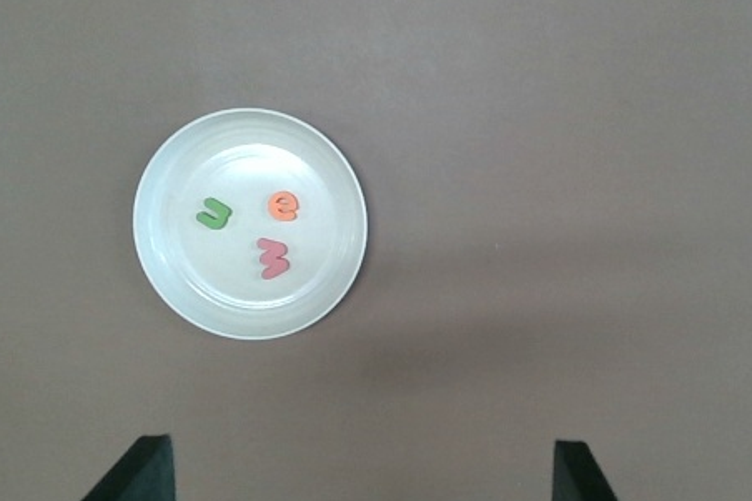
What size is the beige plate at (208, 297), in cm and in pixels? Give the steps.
Actual size: about 19.8 cm
Opposite edges: (133, 224), (366, 224)
Apparent size = 366 - 133 = 233 px
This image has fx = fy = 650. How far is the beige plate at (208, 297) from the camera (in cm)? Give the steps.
Depth = focal length * actual size / apparent size = 650 * 19.8 / 233 = 55.2 cm
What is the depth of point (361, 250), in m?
0.549
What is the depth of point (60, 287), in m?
0.576
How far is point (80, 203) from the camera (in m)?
0.568
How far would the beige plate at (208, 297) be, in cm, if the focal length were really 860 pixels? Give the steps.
Depth = focal length * actual size / apparent size = 860 * 19.8 / 233 = 73.1 cm
